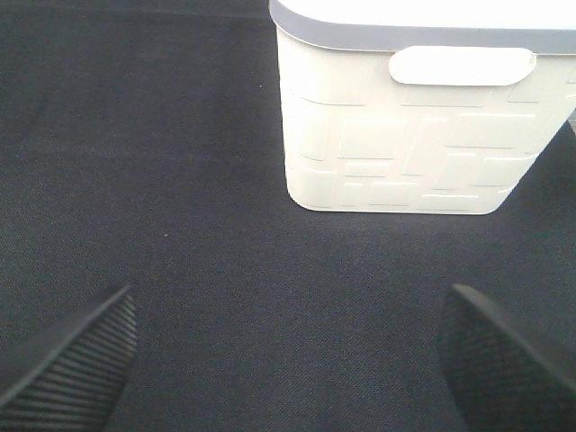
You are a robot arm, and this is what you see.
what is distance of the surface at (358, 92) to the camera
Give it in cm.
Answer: 27.3 centimeters.
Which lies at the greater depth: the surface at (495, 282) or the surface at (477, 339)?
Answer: The surface at (495, 282).
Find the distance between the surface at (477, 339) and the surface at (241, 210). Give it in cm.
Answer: 32.2 centimeters.
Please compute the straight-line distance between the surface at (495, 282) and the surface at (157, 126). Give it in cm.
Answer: 34.9 centimeters.
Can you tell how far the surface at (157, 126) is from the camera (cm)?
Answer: 46.7 centimeters.
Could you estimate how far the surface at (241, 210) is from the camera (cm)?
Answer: 40.5 centimeters.
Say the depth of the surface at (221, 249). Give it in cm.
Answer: 37.8 centimeters.
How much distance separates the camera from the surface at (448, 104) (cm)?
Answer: 28.2 centimeters.
